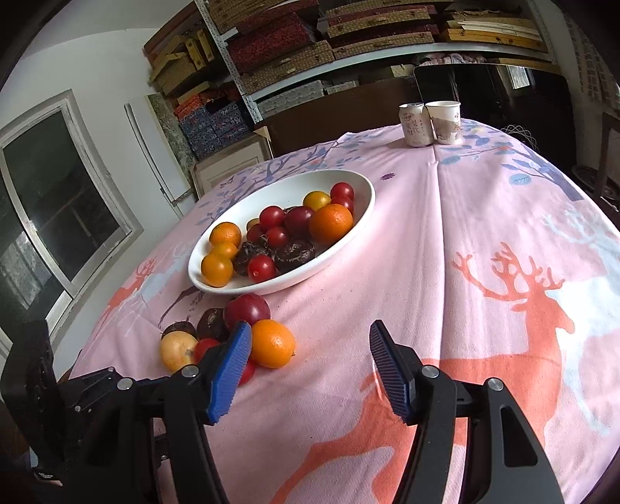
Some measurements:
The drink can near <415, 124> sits 38.1 centimeters from the camera.
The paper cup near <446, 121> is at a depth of 34.2 centimeters.
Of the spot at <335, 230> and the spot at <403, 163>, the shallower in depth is the spot at <335, 230>.
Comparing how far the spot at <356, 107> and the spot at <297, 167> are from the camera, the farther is the spot at <356, 107>.
